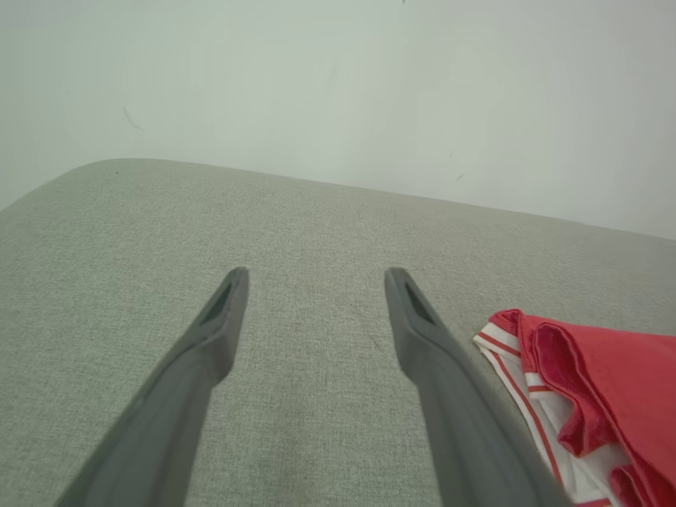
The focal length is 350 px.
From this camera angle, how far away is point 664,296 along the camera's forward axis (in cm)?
35.7

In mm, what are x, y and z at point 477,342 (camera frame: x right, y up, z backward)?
(98, -63, -244)

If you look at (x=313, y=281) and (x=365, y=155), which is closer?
(x=313, y=281)

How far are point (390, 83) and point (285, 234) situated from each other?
360 millimetres

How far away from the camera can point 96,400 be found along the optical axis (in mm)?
164

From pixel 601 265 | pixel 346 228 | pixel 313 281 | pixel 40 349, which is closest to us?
pixel 40 349

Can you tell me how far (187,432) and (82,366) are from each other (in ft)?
0.543

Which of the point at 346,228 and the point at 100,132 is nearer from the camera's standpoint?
the point at 346,228

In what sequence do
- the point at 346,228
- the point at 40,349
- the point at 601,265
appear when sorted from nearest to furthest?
1. the point at 40,349
2. the point at 346,228
3. the point at 601,265

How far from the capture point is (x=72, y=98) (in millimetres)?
491

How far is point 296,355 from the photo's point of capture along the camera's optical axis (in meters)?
0.209

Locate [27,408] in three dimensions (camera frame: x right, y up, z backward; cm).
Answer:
(-15.8, -7.9, -15.2)

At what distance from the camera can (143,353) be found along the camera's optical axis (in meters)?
0.190

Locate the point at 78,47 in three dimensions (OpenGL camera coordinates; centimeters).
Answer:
(-37.7, 30.2, -46.0)

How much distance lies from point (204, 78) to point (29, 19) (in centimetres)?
25.3

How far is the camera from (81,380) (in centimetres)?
17.0

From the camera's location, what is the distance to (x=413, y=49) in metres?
0.519

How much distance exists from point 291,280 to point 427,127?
43.6 cm

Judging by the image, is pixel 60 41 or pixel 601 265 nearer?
pixel 601 265

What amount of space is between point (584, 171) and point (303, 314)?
663 mm

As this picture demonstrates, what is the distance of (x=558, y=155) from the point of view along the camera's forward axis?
63.1 centimetres

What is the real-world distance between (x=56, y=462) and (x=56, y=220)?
0.752 feet

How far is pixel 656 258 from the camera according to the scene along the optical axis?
45.2 centimetres
